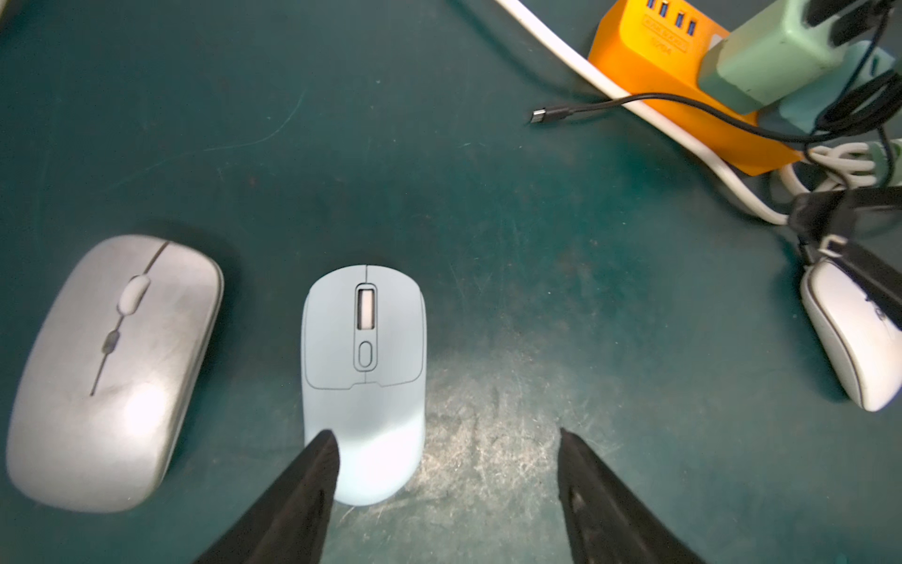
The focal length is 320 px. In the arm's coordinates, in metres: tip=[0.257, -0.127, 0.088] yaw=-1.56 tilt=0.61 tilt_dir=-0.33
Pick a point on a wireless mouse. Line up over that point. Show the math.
Wireless mouse: at (364, 308)
Going straight down, the gripper lands at: (421, 403)
Offset right in the picture ≈ -0.026 m
Offset up in the picture ≈ 0.041 m
Picture right, in the arm's axes = (cos(yaw), sin(yaw)) = (cos(-1.56), sin(-1.56)) = (0.011, -1.000)
Picture up, in the arm's axes = (-sin(yaw), cos(yaw)) = (1.000, 0.011)
Move = offset right · picture right + offset up · picture up = -0.026 · (0.011, -1.000) + 0.041 · (1.000, 0.011) = (0.041, 0.026) m
New position = tip + move = (0.257, -0.127) + (0.041, 0.026) = (0.298, -0.101) m
Distance to move = √(0.041² + 0.026²) = 0.049 m
Lined up already (within 0.02 m)? 0.049 ≥ 0.02, so no
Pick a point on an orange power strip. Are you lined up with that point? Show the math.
Orange power strip: at (656, 38)
Going straight down, the gripper lands at: (421, 403)
Offset right in the picture ≈ 0.142 m
Offset up in the picture ≈ 0.191 m
Picture right, in the arm's axes = (cos(yaw), sin(yaw)) = (cos(-1.56), sin(-1.56)) = (0.011, -1.000)
Picture up, in the arm's axes = (-sin(yaw), cos(yaw)) = (1.000, 0.011)
Move = offset right · picture right + offset up · picture up = 0.142 · (0.011, -1.000) + 0.191 · (1.000, 0.011) = (0.193, -0.140) m
New position = tip + move = (0.257, -0.127) + (0.193, -0.140) = (0.450, -0.267) m
Distance to move = √(0.193² + (-0.140)²) = 0.238 m
Lined up (within 0.02 m)? 0.238 ≥ 0.02, so no
